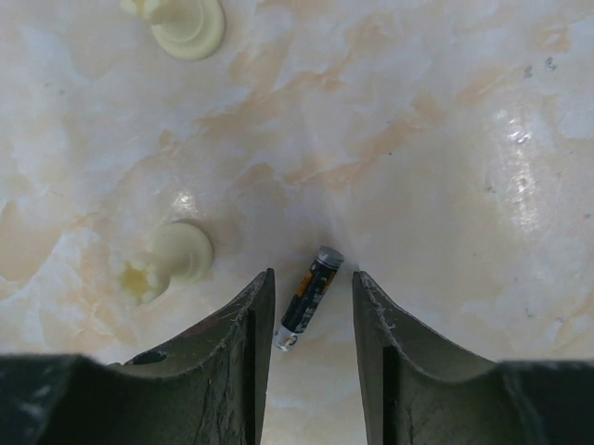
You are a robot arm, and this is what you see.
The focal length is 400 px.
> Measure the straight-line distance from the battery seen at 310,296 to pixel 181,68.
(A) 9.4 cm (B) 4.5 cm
A
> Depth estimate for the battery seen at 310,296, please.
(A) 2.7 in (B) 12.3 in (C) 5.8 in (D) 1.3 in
C
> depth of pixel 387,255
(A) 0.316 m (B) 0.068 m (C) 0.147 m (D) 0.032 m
C
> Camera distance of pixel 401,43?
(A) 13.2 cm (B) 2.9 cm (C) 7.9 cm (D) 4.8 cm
A
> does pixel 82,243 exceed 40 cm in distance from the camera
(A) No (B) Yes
A
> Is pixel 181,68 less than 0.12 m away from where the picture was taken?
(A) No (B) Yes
A
